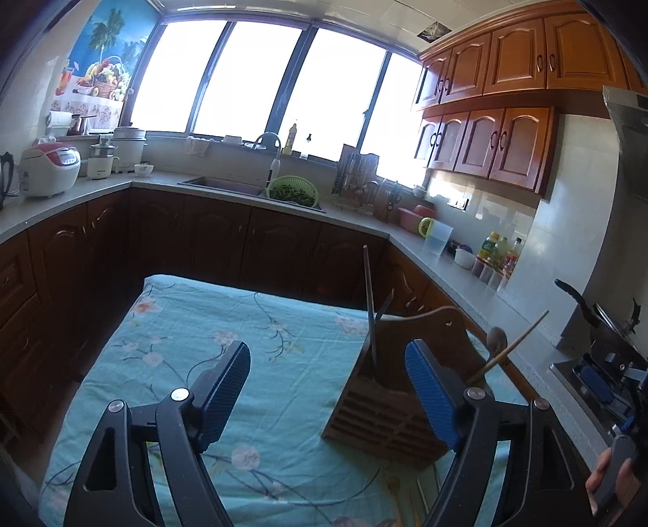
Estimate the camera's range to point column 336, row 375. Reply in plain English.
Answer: Its depth is about 0.32 meters.
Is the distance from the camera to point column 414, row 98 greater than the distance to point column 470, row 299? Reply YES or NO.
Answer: YES
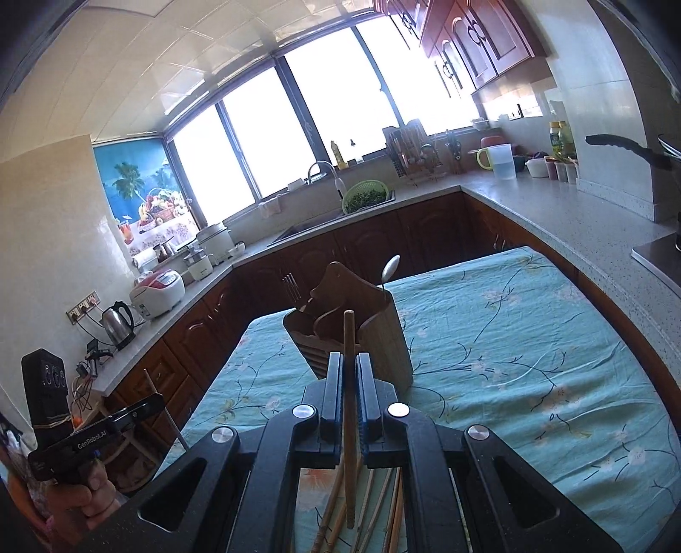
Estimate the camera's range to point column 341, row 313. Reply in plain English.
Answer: Its depth is about 0.31 meters.
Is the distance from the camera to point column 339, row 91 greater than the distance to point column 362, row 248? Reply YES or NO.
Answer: YES
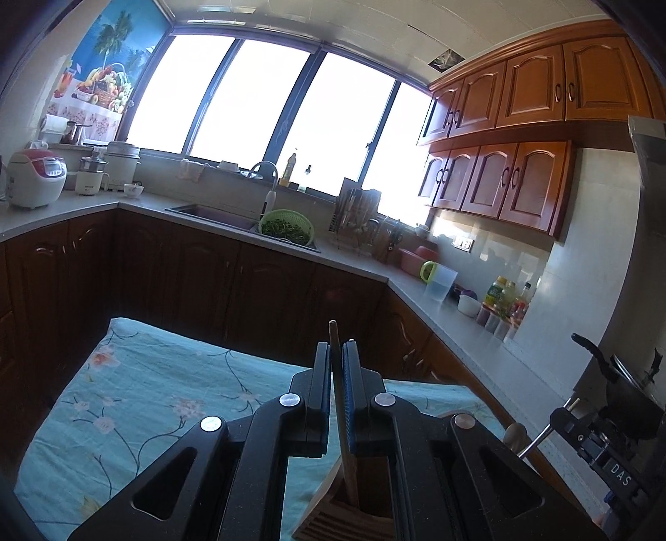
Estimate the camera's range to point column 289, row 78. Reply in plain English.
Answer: Its depth is about 1.40 meters.
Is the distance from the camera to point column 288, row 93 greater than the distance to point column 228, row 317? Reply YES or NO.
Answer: YES
